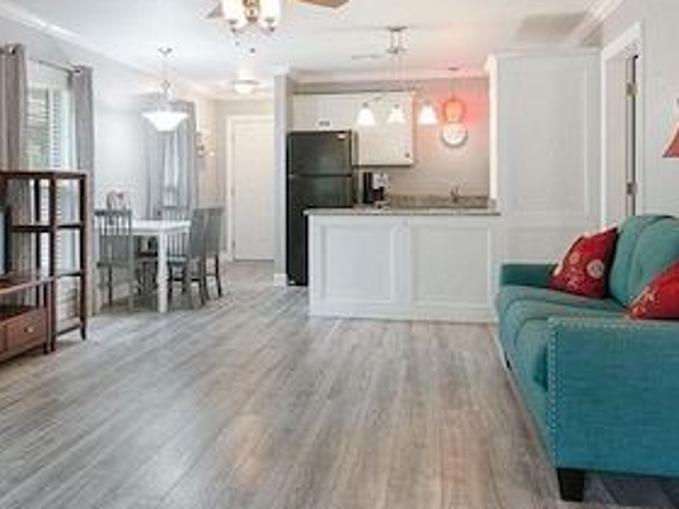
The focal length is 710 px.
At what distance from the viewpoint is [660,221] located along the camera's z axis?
3907mm

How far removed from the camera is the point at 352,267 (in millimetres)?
6236

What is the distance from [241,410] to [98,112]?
394cm

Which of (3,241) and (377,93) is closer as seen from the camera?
(3,241)

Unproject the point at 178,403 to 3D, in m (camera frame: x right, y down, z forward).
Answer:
(-0.88, 0.79, 3.80)

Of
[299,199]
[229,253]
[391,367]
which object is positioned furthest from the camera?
[229,253]

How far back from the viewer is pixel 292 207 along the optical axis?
8232 millimetres

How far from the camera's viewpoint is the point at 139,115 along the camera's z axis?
750 centimetres

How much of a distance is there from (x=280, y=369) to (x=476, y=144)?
5.02 m

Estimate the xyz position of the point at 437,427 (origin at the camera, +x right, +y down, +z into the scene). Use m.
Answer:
(0.44, 0.81, 3.55)

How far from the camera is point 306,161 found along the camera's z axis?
8.13 metres

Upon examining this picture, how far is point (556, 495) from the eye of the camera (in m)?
2.84

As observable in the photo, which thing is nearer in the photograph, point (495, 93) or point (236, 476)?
point (236, 476)

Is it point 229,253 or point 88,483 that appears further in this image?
point 229,253

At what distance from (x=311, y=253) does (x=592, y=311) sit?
2923mm

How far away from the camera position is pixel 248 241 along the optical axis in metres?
10.2

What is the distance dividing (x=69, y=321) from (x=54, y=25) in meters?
2.45

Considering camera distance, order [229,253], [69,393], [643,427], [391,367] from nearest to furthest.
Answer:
[643,427] → [69,393] → [391,367] → [229,253]

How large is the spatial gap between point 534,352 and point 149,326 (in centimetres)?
371

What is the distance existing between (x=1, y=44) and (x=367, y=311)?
12.0ft

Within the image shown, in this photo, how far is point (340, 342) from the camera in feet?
17.5

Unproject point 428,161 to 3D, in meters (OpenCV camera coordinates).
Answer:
(1.03, -1.16, 8.73)

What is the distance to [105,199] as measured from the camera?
6.72 metres
